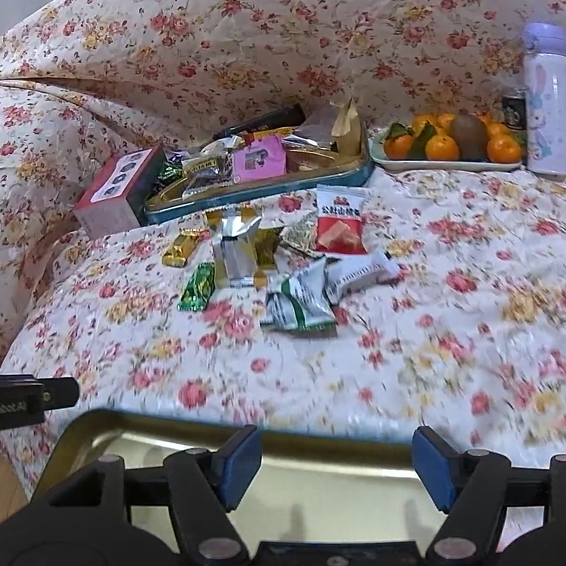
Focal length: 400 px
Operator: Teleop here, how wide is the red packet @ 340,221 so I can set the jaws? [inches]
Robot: It measures about 1.7 inches.
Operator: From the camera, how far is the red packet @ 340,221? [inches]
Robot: 14.4 inches from the camera.
